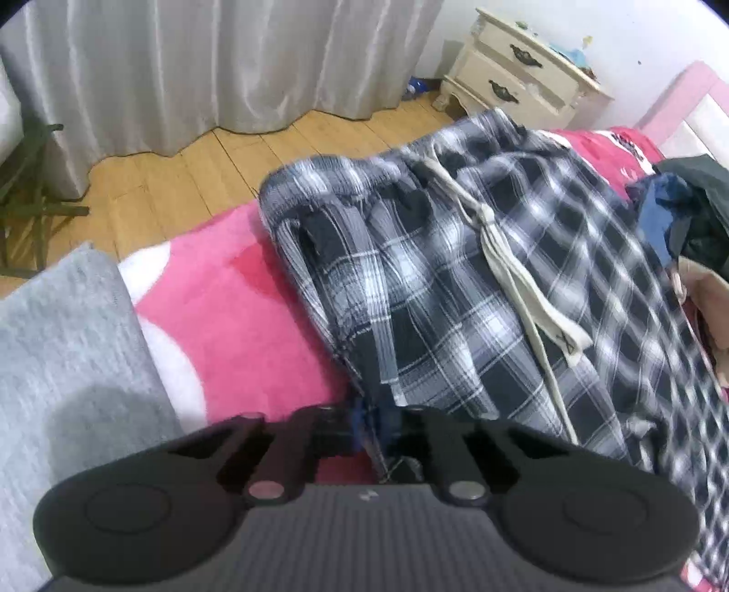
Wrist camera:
Query: I need to know if the point at [475, 162] is closer than 40 cm to the camera. Write 1 for yes and 0 for no.
Result: 1
Query: Taking 20 cm as the threshold, is the point at [168, 278] beyond it from the camera? Write 1 for yes and 0 for no.
Result: 0
Query: Of the two, the point at [225, 65] and the point at [340, 366], which one is farther back? Tell me briefly.
Result: The point at [225, 65], it's more distant.
Query: Depth to the point at [311, 178], please. Tell me briefly.
Result: About 15.9 cm.
Query: Need depth of the point at [464, 324] from the camera. Tell me briefly.
Result: It's roughly 17.6 cm from the lens.
Query: What distance is the point at [353, 182] from the camera at? Tell me briefly.
Result: Somewhere near 17.6 cm.
Query: I want to know how far the point at [225, 65] is from the point at [311, 178]. Tell me briefly.
Result: Roughly 90.0 cm in a straight line.
